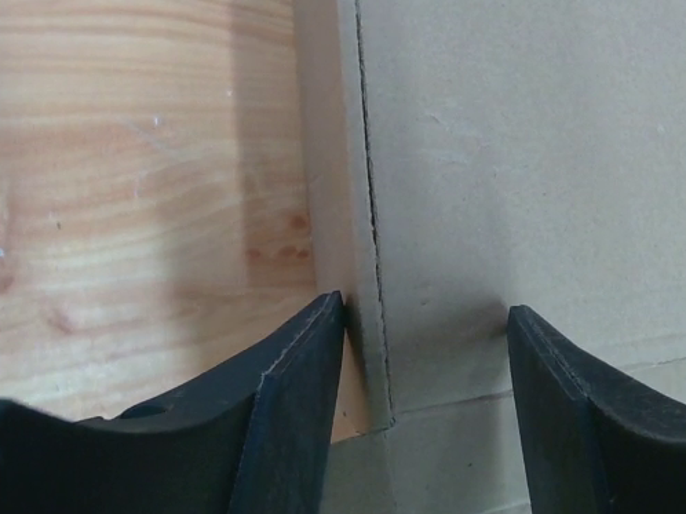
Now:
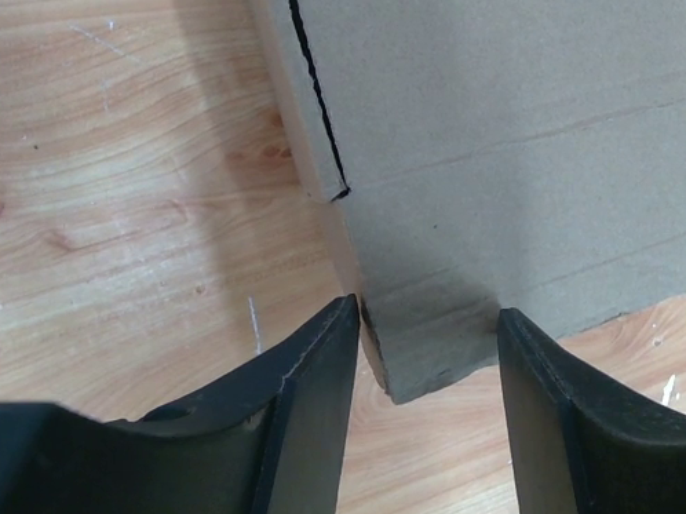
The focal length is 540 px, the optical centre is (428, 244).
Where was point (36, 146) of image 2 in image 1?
[59, 225]
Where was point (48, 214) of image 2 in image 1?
[55, 293]
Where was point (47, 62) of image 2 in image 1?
[89, 148]
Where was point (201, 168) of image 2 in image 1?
[217, 261]
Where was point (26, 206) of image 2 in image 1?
[35, 283]
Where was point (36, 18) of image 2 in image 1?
[88, 109]
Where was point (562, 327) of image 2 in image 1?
hidden
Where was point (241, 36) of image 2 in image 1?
[274, 143]
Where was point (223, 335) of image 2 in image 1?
hidden
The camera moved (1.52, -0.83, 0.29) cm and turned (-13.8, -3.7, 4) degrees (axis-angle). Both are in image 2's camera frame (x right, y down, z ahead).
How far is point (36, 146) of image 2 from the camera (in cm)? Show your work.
Match in image 1: (59, 225)
Lens distortion: small
Without the rotation = (59, 225) rotated by (13.8, 3.7, -4) degrees = (93, 120)
Shift in x = 93 - 36 = 57 px
Pixels from centre = 93 - 428 = -335 px
Depth = (focal length * move right - pixels from centre * move ahead) / shift = (540 * 1.52 - (-335) * 0.29) / 57 = (820.8 - (-97.15)) / 57 = 917.95 / 57 = 16.1 cm
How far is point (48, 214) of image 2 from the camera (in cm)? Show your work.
Match in image 1: (55, 293)
Lens distortion: small
Without the rotation = (55, 293) rotated by (13.8, 3.7, -4) degrees = (104, 187)
Shift in x = 104 - 48 = 56 px
Pixels from centre = 104 - 428 = -324 px
Depth = (focal length * move right - pixels from centre * move ahead) / shift = (540 * 1.52 - (-324) * 0.29) / 56 = (820.8 - (-93.96)) / 56 = 914.76 / 56 = 16.3 cm
